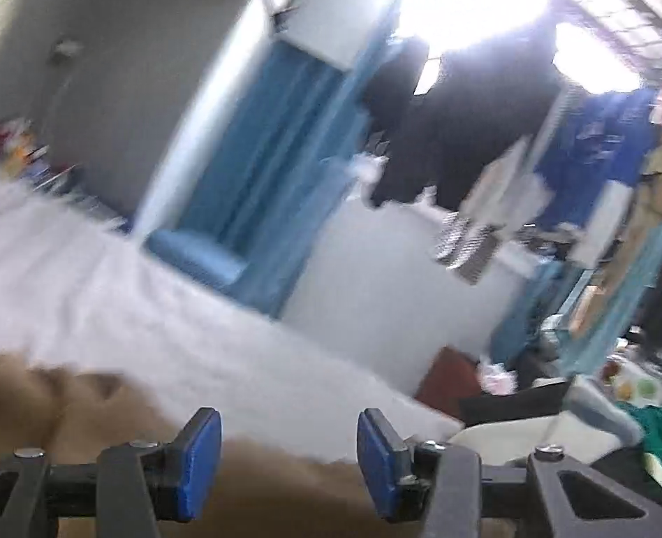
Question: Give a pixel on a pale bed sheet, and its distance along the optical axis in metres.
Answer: x=124, y=308, 0.8 m

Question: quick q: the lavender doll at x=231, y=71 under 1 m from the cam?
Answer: I can't find the lavender doll in this picture.

